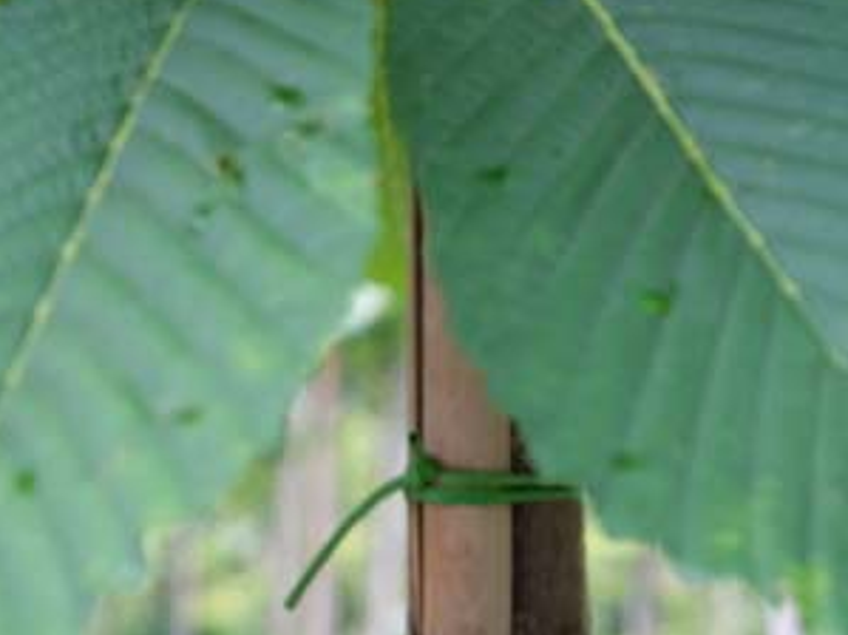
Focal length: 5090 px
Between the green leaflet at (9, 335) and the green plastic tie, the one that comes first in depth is the green leaflet.
